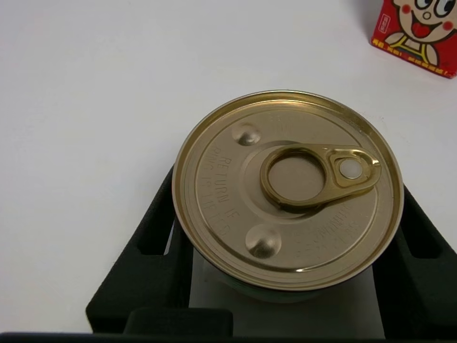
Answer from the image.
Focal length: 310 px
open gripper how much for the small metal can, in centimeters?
Somewhere near 7 cm.
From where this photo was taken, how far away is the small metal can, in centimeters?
The small metal can sits about 9 cm away.
